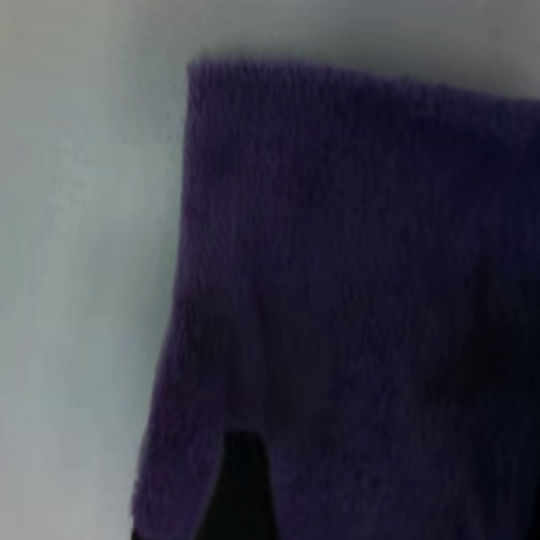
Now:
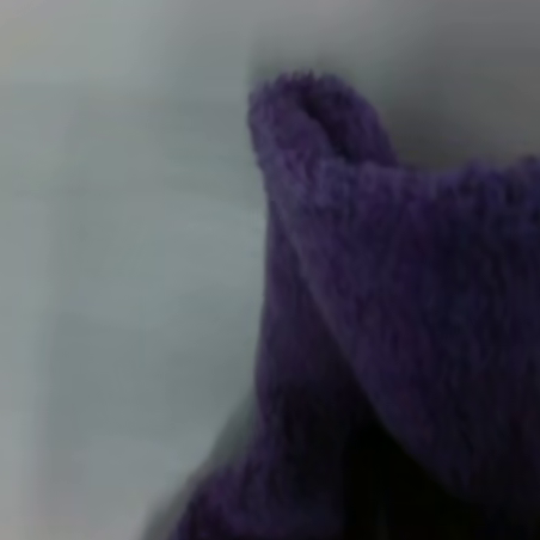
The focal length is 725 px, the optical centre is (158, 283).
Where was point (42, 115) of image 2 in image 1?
out of view
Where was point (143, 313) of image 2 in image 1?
out of view
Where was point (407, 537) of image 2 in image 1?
on the gripper
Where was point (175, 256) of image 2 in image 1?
out of view
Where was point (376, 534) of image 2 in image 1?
on the gripper
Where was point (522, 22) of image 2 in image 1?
out of view
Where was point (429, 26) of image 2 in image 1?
out of view
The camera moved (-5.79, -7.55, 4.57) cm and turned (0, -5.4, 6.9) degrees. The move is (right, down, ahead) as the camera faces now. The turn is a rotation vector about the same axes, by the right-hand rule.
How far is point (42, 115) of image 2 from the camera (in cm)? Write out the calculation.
Match in image 1: out of view, so can't triangulate
Depth by eye ≈ 11.1 cm
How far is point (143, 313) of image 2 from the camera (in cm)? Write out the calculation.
Match in image 1: out of view, so can't triangulate
Depth by eye ≈ 11.6 cm
